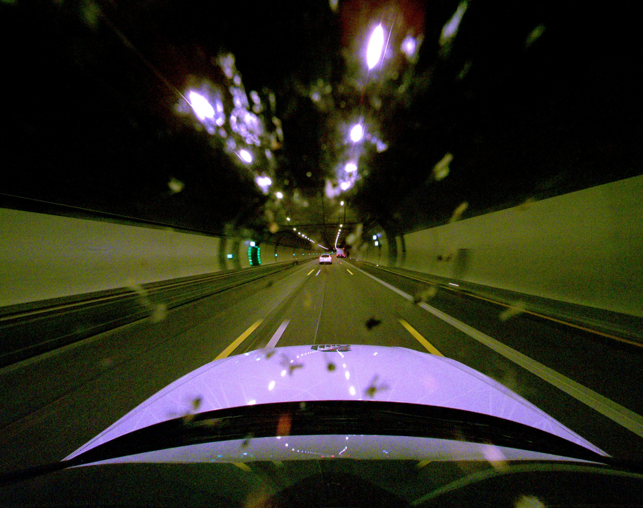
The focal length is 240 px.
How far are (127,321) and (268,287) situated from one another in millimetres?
6220

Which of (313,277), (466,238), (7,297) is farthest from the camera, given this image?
(313,277)

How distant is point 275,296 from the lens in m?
8.81

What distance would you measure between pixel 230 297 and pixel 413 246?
15312 mm

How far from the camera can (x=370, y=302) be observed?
7513 mm

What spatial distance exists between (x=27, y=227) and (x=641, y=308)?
55.3 feet

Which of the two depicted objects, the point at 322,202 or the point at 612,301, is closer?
the point at 612,301

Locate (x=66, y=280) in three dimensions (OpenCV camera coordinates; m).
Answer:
(-9.62, 1.00, 9.49)

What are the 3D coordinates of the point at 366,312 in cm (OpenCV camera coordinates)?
(116, 147, 625)

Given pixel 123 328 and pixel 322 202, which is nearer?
pixel 123 328

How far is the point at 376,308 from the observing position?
670cm

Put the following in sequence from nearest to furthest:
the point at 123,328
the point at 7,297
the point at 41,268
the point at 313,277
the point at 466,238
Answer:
1. the point at 123,328
2. the point at 7,297
3. the point at 41,268
4. the point at 466,238
5. the point at 313,277

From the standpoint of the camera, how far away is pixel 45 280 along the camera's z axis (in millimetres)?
8826

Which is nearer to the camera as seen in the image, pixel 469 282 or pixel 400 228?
pixel 469 282

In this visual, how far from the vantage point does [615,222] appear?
18.3ft

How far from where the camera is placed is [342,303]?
7.37m

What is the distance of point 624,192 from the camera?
17.4 feet

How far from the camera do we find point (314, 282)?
13.2 m

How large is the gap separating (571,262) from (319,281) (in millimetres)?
9727

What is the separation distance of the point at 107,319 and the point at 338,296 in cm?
607

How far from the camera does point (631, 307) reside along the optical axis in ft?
16.8

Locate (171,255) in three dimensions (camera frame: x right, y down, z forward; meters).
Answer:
(-9.53, 0.08, 15.84)

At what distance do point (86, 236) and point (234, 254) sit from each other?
50.1 ft
